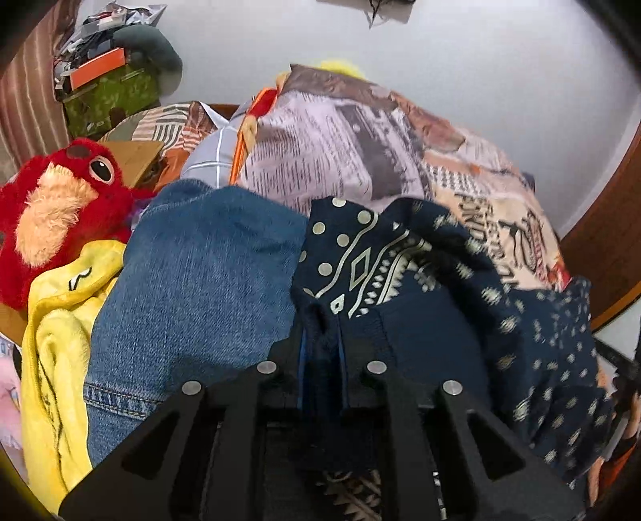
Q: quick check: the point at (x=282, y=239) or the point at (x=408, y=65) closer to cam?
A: The point at (x=282, y=239), by the look of it.
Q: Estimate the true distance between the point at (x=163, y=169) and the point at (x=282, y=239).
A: I'd say 21.3 inches.
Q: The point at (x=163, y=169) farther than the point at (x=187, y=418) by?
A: Looks like 17.2 inches.
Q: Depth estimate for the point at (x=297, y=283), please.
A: I'd say 5.4 inches.
